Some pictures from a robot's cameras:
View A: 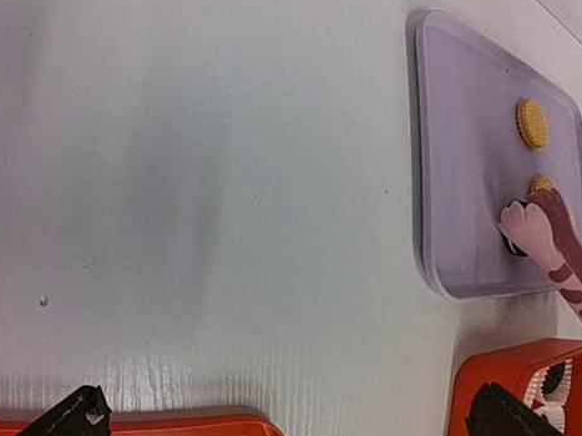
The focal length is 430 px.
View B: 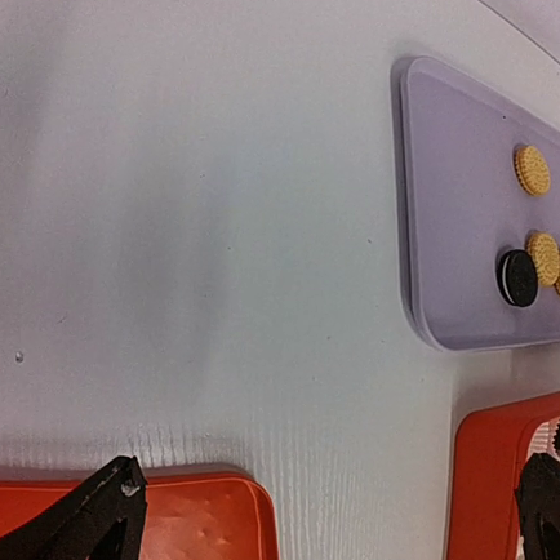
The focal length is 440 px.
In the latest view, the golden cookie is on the right.
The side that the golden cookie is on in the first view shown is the right.
